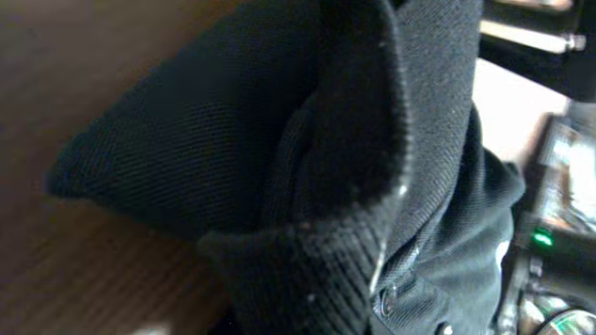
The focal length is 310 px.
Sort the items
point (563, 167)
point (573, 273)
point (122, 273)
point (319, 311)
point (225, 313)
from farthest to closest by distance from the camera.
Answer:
point (563, 167) > point (573, 273) > point (225, 313) > point (122, 273) > point (319, 311)

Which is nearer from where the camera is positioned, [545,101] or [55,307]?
[55,307]

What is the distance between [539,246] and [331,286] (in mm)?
339

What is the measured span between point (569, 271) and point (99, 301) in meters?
0.372

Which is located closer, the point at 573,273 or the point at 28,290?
the point at 28,290

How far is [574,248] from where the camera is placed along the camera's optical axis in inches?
11.14

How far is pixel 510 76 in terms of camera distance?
0.298 metres

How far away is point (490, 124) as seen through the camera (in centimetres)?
27.1

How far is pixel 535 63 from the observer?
0.128 metres

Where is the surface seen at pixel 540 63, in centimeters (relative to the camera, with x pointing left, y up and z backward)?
(-10.2, 4.4, -12.6)

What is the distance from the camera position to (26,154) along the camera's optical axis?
0.070 meters

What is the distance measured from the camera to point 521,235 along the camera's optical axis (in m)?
0.305

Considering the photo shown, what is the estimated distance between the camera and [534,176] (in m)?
0.351

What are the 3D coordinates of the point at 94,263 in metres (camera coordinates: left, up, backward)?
(0.053, -0.025, -0.080)

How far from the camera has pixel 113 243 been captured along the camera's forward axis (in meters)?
0.083

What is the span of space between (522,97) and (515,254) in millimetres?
170

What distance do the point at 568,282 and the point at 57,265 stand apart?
0.386m

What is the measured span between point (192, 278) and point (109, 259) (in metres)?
0.026

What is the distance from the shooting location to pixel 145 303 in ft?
0.292

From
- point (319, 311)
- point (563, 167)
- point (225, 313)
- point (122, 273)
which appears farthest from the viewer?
point (563, 167)

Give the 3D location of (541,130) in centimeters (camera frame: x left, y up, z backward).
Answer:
(-32.0, 4.9, -39.4)

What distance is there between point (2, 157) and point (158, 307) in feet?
0.182

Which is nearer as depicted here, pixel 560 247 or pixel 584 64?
pixel 584 64
